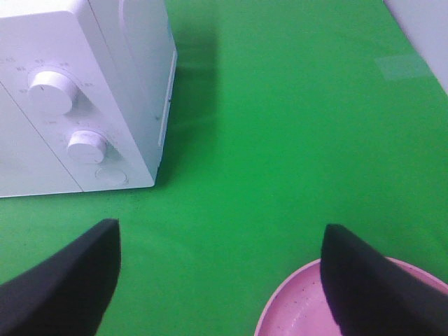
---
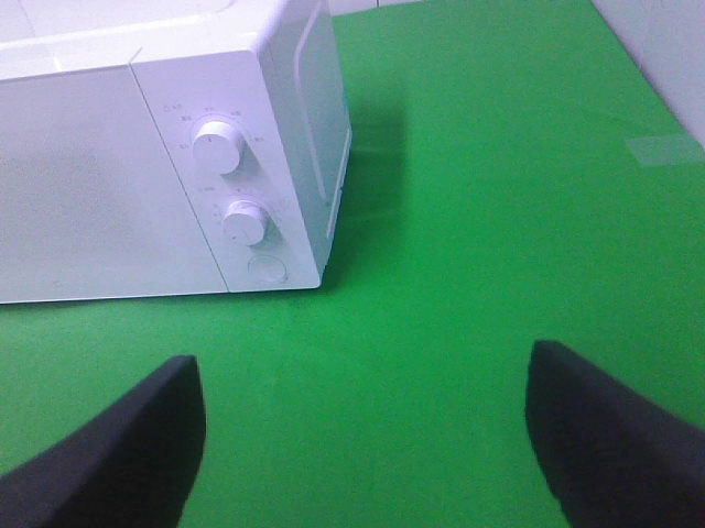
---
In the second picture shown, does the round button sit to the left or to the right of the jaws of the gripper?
left
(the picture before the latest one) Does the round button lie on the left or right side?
left
